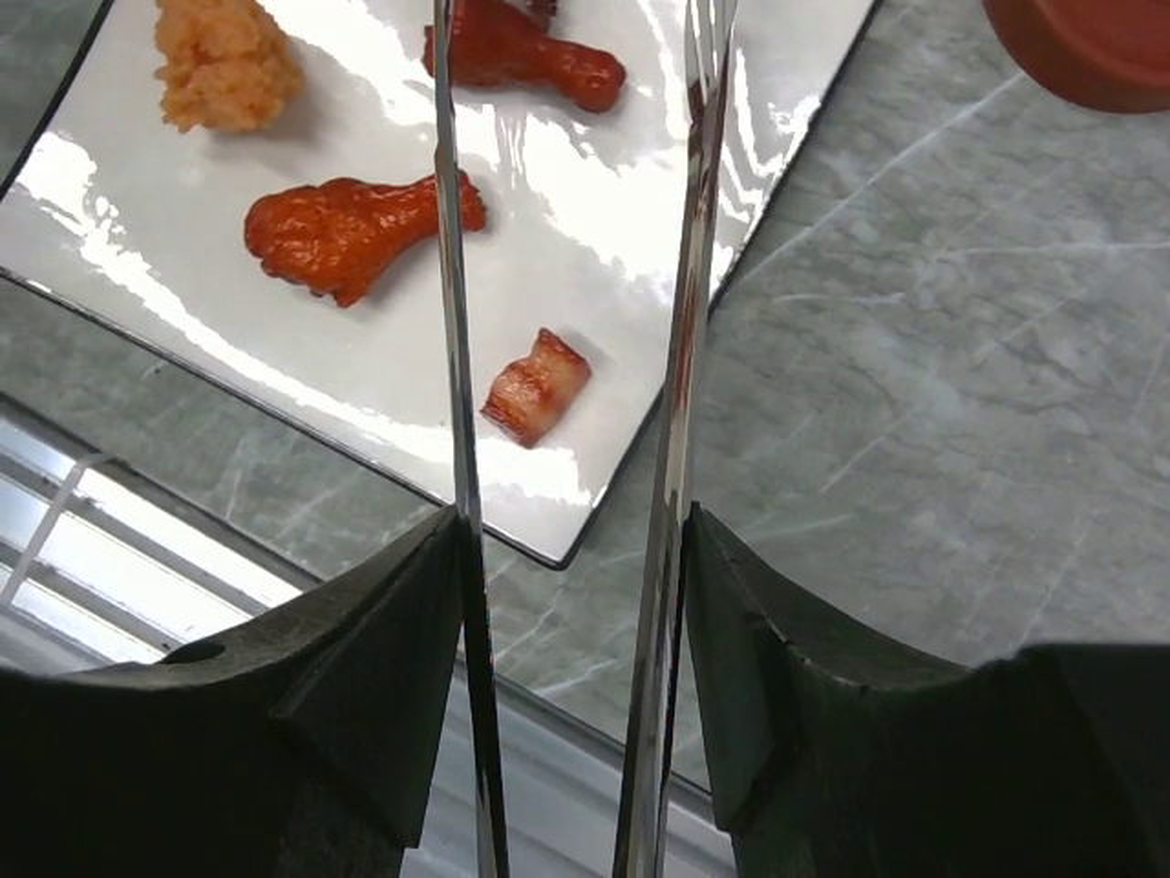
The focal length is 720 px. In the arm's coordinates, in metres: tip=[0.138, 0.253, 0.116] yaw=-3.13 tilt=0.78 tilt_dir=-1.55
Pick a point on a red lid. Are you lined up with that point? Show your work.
Red lid: pixel (1099, 53)
Where the gripper would land if lowered straight down: (587, 462)
Offset right in the image ~ 0.165 m
Offset up in the image ~ 0.133 m
Image right, in the arm's axes = (cos(yaw), sin(yaw)) = (cos(-3.13), sin(-3.13)) = (-1.000, -0.012)
Image up, in the arm's axes = (-sin(yaw), cos(yaw)) = (0.012, -1.000)
Move = offset right * image right + offset up * image up = 0.165 * (-1.000, -0.012) + 0.133 * (0.012, -1.000) = (-0.163, -0.135) m
Goal = tip + move = (0.138, 0.253) + (-0.163, -0.135) = (-0.025, 0.118) m
Length of the move = sqrt((-0.163)**2 + (-0.135)**2) = 0.212 m
Lined up (within 0.02 m)? 0.212 >= 0.02, so no
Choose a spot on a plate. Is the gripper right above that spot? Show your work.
Plate: pixel (123, 209)
Where the gripper would land if lowered straight down: (587, 462)
Offset right in the image ~ -0.151 m
Offset up in the image ~ 0.083 m
Image right, in the arm's axes = (cos(yaw), sin(yaw)) = (cos(-3.13), sin(-3.13)) = (-1.000, -0.012)
Image up, in the arm's axes = (-sin(yaw), cos(yaw)) = (0.012, -1.000)
Move = offset right * image right + offset up * image up = -0.151 * (-1.000, -0.012) + 0.083 * (0.012, -1.000) = (0.152, -0.081) m
Goal = tip + move = (0.138, 0.253) + (0.152, -0.081) = (0.290, 0.172) m
Length of the move = sqrt(0.152**2 + (-0.081)**2) = 0.172 m
Lined up (within 0.02 m)? 0.172 >= 0.02, so no
